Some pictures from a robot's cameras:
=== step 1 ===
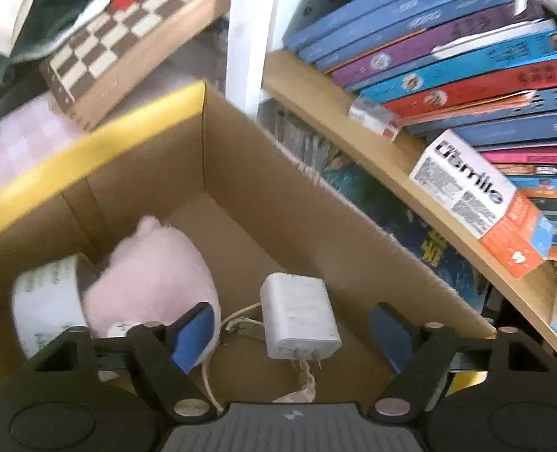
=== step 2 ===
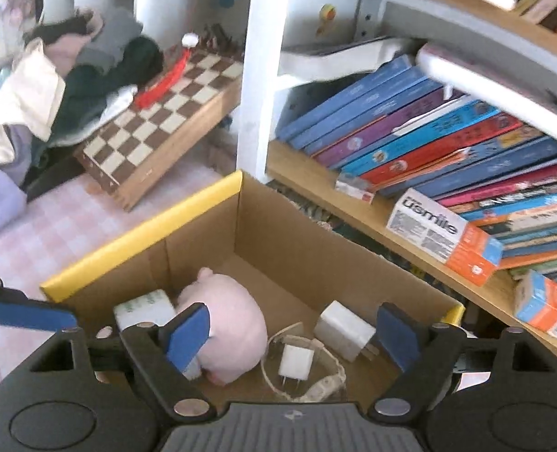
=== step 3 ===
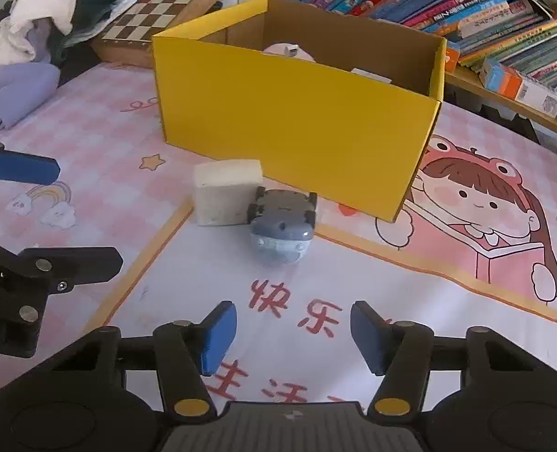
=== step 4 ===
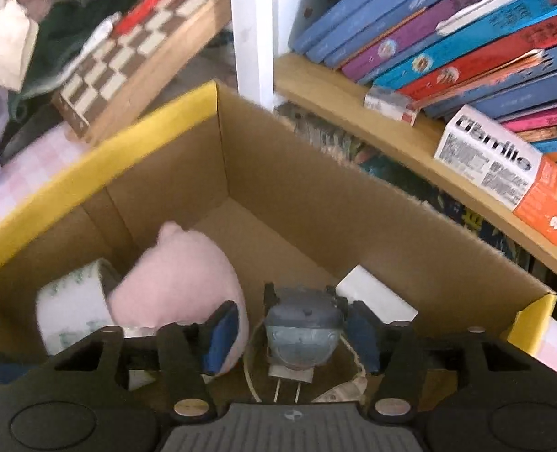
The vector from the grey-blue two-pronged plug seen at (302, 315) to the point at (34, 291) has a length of 18 cm.
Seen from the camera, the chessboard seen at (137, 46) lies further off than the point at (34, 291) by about 14 cm.
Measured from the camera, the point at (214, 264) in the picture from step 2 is 38 cm away.
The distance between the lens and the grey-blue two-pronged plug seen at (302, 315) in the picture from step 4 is 16 cm.
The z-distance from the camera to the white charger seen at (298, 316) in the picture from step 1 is 20 cm.
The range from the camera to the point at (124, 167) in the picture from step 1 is 21 cm.
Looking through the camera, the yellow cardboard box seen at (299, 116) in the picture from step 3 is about 24 cm away.
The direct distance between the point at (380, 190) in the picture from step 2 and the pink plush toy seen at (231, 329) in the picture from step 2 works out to 30 cm.
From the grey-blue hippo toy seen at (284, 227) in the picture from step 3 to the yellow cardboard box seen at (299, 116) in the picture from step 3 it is 9 cm.
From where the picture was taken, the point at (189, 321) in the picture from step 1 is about 12 cm away.
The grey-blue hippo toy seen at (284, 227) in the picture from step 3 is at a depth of 21 cm.
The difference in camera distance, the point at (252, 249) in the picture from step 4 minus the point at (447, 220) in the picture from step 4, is 13 cm.
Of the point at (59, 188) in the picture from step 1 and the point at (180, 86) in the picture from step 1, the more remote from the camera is the point at (180, 86) in the picture from step 1.
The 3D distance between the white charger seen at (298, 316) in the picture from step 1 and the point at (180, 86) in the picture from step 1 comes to 32 cm.
